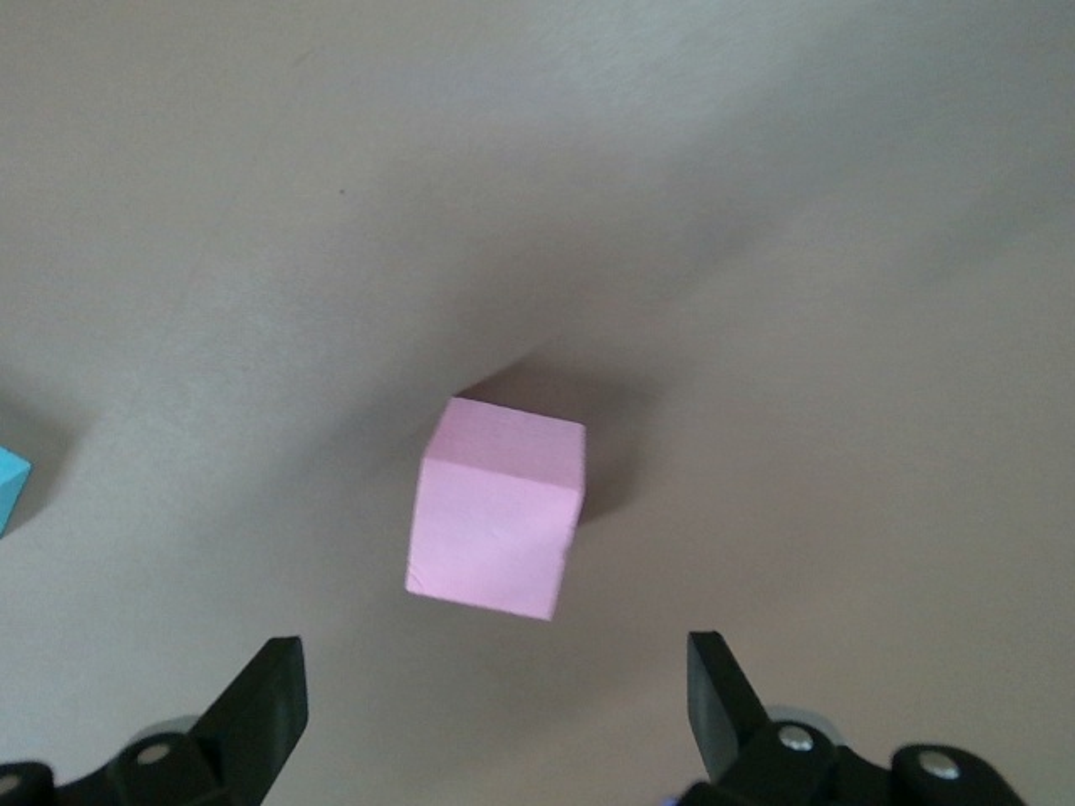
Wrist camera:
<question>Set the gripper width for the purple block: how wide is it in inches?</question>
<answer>roughly 2.2 in</answer>
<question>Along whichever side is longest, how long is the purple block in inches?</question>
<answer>My estimate is 3.2 in.</answer>
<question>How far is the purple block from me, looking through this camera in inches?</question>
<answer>It's roughly 8.9 in from the lens.</answer>
